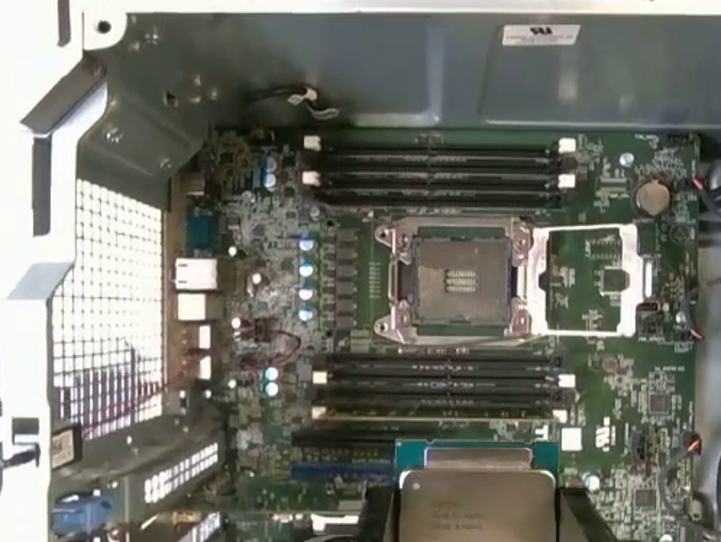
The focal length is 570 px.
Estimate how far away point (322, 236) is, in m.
0.345
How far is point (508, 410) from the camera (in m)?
0.346
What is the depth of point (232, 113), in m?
0.320
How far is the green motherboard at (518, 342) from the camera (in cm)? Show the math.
True size ≈ 28.3 cm
Edges: (228, 344), (696, 342)
Apparent size = √((696 − 228)² + (344 − 342)²) = 468 px
Depth = focal length × true size ÷ apparent size = 570 × 28.3 ÷ 468 = 34.5 cm
